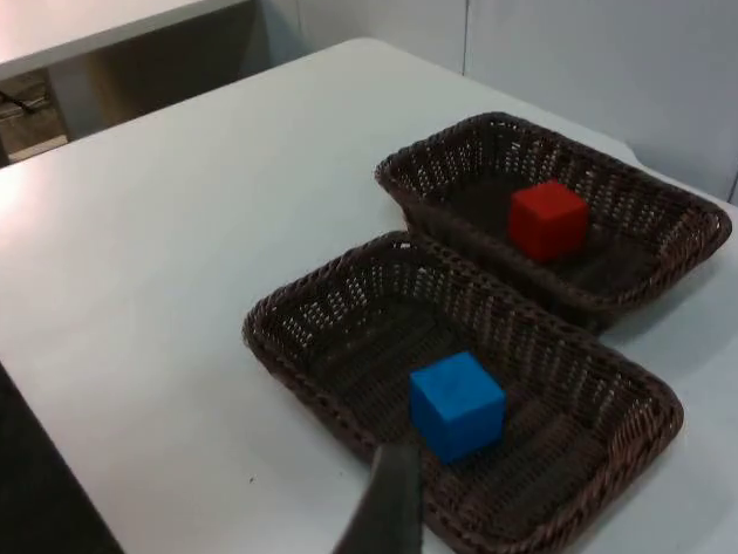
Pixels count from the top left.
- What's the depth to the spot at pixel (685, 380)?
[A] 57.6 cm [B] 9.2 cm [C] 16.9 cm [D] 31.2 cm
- [A] 57.6 cm
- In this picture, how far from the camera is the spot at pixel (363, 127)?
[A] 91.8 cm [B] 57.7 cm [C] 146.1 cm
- [A] 91.8 cm
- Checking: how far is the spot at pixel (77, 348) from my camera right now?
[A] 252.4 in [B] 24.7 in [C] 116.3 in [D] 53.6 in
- [B] 24.7 in
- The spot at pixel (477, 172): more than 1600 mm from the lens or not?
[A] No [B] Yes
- [A] No
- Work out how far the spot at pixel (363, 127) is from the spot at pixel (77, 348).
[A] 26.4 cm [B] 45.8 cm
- [B] 45.8 cm
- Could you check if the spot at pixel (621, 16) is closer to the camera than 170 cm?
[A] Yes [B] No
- [A] Yes
